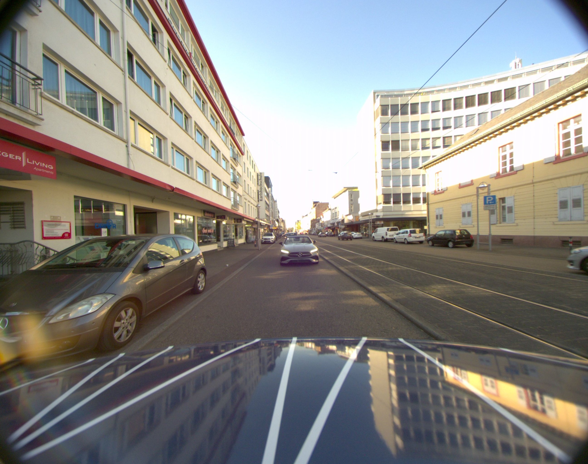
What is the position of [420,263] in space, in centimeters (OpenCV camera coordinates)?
(578, 134, 950)

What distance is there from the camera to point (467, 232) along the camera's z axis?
1929 centimetres

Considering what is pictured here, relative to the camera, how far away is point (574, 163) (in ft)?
39.1

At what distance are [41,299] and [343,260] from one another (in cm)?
1052

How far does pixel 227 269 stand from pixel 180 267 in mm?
5496

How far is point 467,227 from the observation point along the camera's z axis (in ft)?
63.2

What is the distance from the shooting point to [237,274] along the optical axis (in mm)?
8648

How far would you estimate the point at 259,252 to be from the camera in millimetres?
17789

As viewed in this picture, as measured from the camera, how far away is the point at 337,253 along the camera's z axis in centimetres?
1467

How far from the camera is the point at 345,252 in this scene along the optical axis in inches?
592

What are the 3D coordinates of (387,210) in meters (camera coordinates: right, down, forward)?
(16.62, -4.25, 37.20)

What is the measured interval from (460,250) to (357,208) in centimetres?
4381

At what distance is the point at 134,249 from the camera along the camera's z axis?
3.79 metres

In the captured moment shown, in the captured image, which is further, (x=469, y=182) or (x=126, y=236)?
(x=469, y=182)

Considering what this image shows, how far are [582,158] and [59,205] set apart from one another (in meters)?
23.8

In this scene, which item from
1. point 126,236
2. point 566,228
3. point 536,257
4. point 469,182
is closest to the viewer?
point 126,236

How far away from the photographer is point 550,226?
43.1 ft

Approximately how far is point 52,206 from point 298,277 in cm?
743

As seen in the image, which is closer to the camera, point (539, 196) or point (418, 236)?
point (539, 196)

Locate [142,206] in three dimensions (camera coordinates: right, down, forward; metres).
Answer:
(-6.78, -1.23, 9.17)

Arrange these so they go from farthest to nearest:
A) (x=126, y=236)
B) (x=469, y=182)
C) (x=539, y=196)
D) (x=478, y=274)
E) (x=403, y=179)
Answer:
(x=403, y=179), (x=469, y=182), (x=539, y=196), (x=126, y=236), (x=478, y=274)

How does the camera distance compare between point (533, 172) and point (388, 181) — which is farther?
point (388, 181)

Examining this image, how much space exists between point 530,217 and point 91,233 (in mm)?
25173
